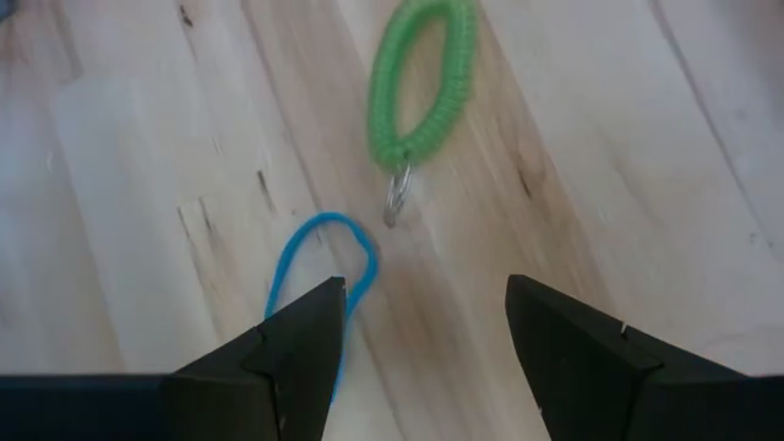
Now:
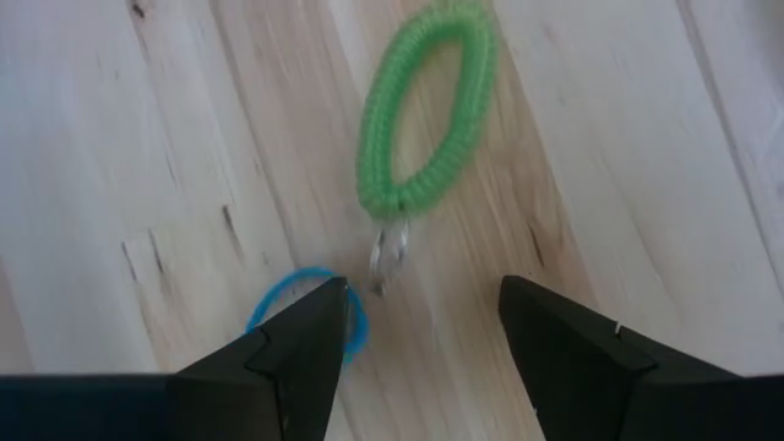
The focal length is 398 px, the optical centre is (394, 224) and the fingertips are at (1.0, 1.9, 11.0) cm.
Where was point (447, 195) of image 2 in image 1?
[443, 142]
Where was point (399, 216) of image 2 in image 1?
[405, 164]
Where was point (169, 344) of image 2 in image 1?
[219, 296]
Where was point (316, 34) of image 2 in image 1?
[332, 30]
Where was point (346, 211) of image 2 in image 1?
[361, 165]
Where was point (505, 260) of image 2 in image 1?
[495, 192]
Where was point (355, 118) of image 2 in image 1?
[364, 89]
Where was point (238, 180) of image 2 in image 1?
[270, 148]
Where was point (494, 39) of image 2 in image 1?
[472, 9]
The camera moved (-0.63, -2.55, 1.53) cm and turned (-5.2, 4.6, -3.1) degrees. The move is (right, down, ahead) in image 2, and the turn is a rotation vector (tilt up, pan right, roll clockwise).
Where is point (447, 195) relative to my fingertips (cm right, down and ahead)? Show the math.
Match in image 1: (443, 142)
Lens distortion: small
With the camera's turn undone = (443, 142) rotated by (5.2, -4.6, 3.1) degrees = (417, 106)
Parallax in y = 106 - 195 = -89 px
Pixels from centre = 106 - 224 = -118 px
Depth = (focal length * move down - pixels from centre * move ahead) / parallax = (398 * (-2.55) - (-118) * 1.53) / (-89) = (-1014.9 - (-180.54)) / (-89) = -834.36 / (-89) = 9.4 cm
Right of the camera = (x - centre x) * depth / focal length = (447 - 394) * 9.4 / 398 = 1.3 cm
Down from the camera = (y - centre y) * depth / focal length = (195 - 224) * 9.4 / 398 = -0.7 cm
From the fingertips = (right, down, depth) - fingertips = (1.3, -0.7, 9.4) - (1.0, 1.9, 11.0) = (0.3, -2.6, -1.6) cm
Between the fingers? no
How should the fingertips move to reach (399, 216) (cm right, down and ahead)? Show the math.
Match in image 1: (405, 164)
Lens distortion: small
With the camera's turn undone = (405, 164) rotated by (5.2, -4.6, 3.1) degrees = (377, 126)
Parallax in y = 126 - 216 = -90 px
Pixels from centre = 126 - 224 = -98 px
Depth = (focal length * move down - pixels from centre * move ahead) / parallax = (398 * (-2.55) - (-98) * 1.53) / (-90) = (-1014.9 - (-149.94)) / (-90) = -864.96 / (-90) = 9.6 cm
Right of the camera = (x - centre x) * depth / focal length = (399 - 394) * 9.6 / 398 = 0.1 cm
Down from the camera = (y - centre y) * depth / focal length = (216 - 224) * 9.6 / 398 = -0.2 cm
From the fingertips = (right, down, depth) - fingertips = (0.1, -0.2, 9.6) - (1.0, 1.9, 11.0) = (-0.9, -2.1, -1.4) cm
Between the fingers? no
